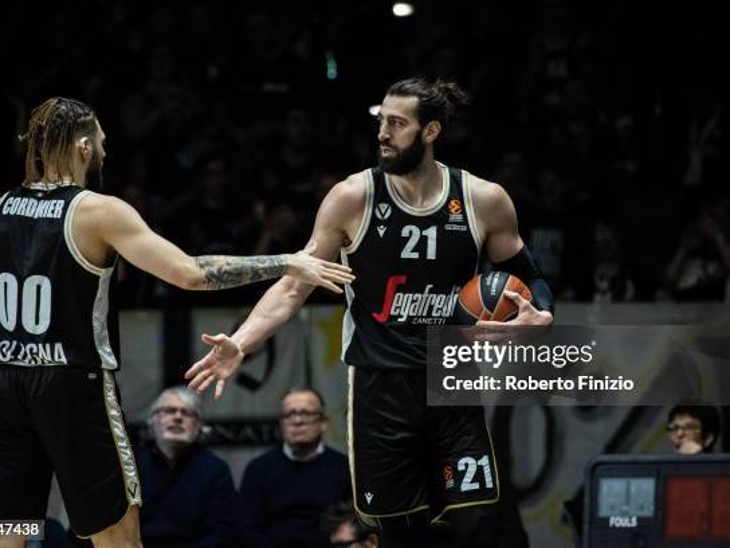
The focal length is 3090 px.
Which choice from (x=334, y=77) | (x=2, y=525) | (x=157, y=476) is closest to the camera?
(x=2, y=525)

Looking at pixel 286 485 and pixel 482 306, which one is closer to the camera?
pixel 482 306

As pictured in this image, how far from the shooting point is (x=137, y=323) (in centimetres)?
2035

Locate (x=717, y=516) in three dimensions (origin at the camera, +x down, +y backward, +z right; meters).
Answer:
(1.13, -14.44, 1.64)

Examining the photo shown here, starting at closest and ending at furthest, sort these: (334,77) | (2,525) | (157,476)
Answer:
1. (2,525)
2. (157,476)
3. (334,77)

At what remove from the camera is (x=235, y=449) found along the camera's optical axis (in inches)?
805

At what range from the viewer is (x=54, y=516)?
65.4ft

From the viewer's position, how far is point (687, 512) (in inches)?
567

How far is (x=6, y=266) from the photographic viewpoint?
13.2 m

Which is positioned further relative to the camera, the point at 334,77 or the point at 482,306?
the point at 334,77

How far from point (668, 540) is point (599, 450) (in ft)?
20.1

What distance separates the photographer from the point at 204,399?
20.4 m

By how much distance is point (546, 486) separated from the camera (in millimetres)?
20427

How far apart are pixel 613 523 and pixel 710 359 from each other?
5670 mm

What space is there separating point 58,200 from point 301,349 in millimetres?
7538

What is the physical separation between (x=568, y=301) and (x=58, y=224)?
8.13 metres

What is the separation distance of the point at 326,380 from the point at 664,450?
230 centimetres

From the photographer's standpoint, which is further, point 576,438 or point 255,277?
point 576,438

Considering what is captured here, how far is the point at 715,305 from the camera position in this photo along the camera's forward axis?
66.7 ft

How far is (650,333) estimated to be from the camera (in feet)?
67.1

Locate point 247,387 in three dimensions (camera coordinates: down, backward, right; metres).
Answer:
(0.75, -20.56, -0.78)

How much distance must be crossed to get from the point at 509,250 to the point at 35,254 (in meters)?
2.94

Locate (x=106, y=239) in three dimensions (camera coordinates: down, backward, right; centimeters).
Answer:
(-14, -1307, -109)
